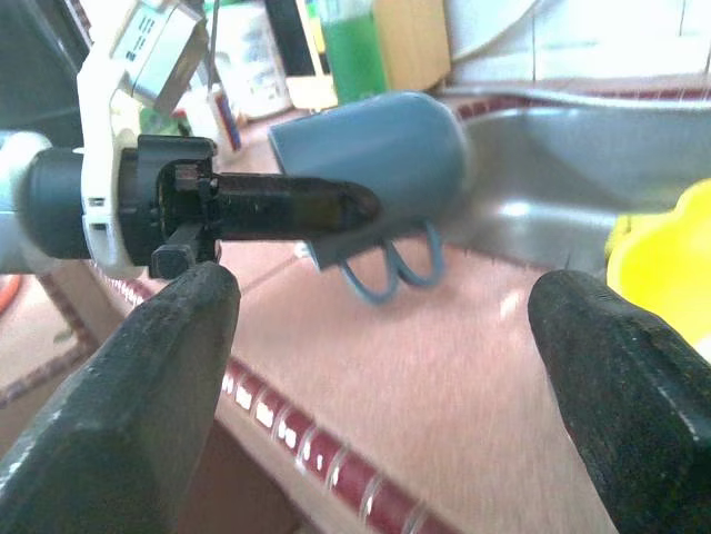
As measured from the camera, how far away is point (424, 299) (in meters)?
0.25

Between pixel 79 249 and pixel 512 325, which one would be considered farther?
pixel 512 325

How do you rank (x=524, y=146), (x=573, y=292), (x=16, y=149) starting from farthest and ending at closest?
(x=524, y=146)
(x=16, y=149)
(x=573, y=292)

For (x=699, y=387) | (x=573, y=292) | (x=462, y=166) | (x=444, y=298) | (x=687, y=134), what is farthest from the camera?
(x=687, y=134)

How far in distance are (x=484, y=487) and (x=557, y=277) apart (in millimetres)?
96

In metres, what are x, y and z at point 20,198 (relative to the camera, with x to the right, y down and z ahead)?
(-0.129, -0.024, 0.171)

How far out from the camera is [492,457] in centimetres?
16.2

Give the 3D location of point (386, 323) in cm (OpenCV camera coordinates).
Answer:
(1.6, 3.3, 24.1)

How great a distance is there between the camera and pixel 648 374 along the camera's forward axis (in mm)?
62

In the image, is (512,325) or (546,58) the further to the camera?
(546,58)

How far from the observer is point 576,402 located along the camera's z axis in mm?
80

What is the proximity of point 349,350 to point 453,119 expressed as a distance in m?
0.12

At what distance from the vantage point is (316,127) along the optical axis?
203 millimetres

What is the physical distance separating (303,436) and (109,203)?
0.408ft

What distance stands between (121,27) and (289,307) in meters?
0.17

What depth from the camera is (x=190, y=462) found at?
72 millimetres

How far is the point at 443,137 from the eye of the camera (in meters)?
0.21

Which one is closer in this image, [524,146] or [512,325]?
[512,325]

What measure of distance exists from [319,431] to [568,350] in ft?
0.44

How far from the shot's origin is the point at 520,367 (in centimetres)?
19.3

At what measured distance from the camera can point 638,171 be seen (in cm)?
48.7

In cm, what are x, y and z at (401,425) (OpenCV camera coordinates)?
(1.8, 6.7, 18.3)

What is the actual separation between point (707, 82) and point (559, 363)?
0.52 metres
